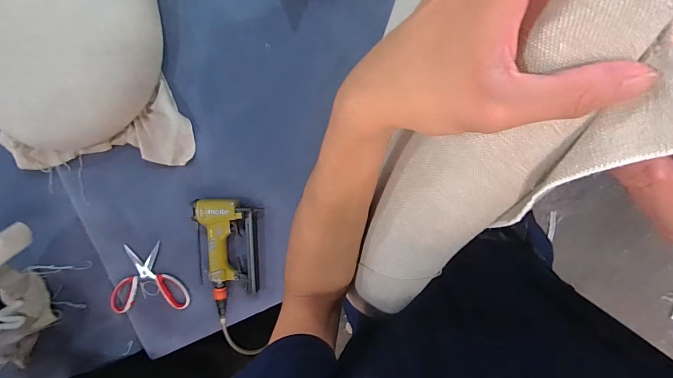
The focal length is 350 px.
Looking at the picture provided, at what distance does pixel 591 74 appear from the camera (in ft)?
0.463

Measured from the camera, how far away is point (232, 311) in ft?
2.471

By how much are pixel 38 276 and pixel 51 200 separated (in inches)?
7.34

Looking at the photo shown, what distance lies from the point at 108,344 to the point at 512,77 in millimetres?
984

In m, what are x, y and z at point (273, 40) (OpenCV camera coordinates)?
(-0.128, -0.300, 0.700)

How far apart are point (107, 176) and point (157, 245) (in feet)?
0.613

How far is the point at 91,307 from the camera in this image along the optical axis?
0.836 meters

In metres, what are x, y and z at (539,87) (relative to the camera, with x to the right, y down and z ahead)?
(0.087, -0.043, 0.148)

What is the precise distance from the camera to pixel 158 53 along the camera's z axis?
2.367 feet

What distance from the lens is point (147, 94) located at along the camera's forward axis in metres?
0.732

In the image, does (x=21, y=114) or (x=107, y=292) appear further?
(x=107, y=292)

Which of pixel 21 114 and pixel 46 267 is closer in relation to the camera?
pixel 21 114

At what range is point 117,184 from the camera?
0.769 meters

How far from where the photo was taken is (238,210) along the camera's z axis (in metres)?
0.702

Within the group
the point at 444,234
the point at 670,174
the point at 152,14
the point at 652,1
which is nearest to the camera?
the point at 652,1

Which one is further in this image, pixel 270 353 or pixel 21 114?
pixel 21 114

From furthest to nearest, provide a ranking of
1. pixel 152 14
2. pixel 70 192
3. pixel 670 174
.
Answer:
pixel 70 192
pixel 152 14
pixel 670 174

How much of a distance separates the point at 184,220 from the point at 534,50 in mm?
740

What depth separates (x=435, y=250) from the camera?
255 mm

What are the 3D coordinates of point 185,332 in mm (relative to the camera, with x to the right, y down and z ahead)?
(-342, 324, 787)

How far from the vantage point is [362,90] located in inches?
7.18

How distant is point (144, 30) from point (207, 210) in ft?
1.267

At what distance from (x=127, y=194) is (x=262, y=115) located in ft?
1.183
